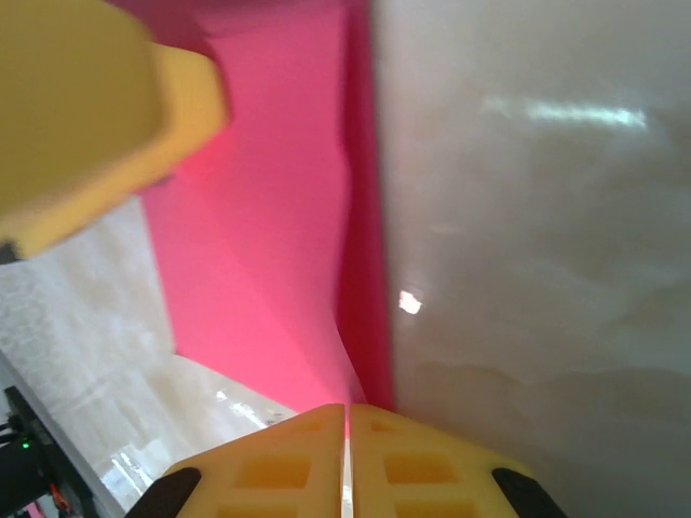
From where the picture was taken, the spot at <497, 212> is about 63mm away.
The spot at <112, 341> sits 197mm from the camera.
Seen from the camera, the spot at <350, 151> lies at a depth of 77mm.
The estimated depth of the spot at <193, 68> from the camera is 80mm.
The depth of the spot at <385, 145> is 72mm.
